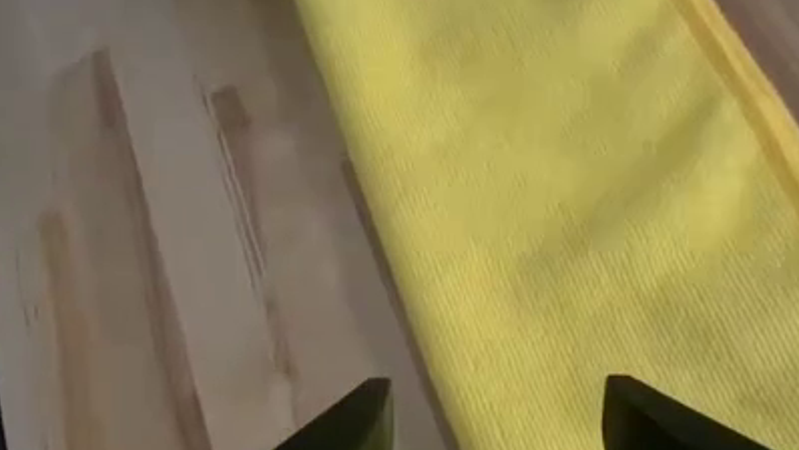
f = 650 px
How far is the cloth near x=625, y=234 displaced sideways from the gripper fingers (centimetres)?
5.2 cm right
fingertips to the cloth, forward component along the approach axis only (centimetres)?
11.6 cm
